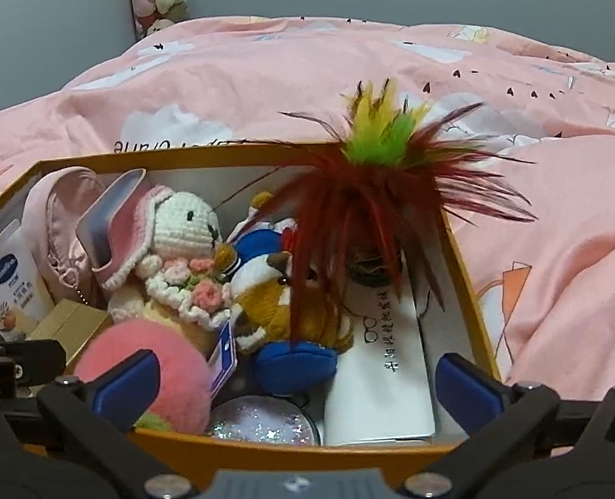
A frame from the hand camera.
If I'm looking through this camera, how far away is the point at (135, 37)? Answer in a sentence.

Measured from the camera, the point at (135, 37) is 1726 mm away.

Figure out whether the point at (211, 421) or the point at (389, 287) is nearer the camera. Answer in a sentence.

Weighing the point at (389, 287) against the point at (211, 421) for camera distance, the nearer is the point at (211, 421).

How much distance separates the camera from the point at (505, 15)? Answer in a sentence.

The estimated depth of the point at (505, 15) from the camera is 1437 mm.

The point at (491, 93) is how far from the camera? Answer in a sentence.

The image puts the point at (491, 93) at a depth of 473 mm.

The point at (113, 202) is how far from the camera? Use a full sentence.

The distance from the camera to the point at (113, 202) comes out to 252 mm.

